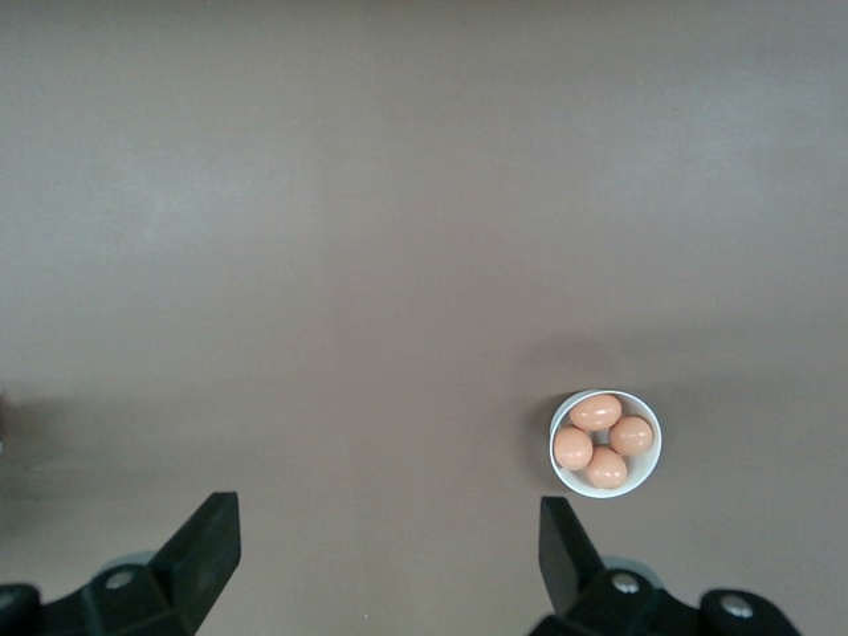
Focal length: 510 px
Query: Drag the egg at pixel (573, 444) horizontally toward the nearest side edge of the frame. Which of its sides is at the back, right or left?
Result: left
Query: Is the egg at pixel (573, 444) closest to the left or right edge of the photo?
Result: right
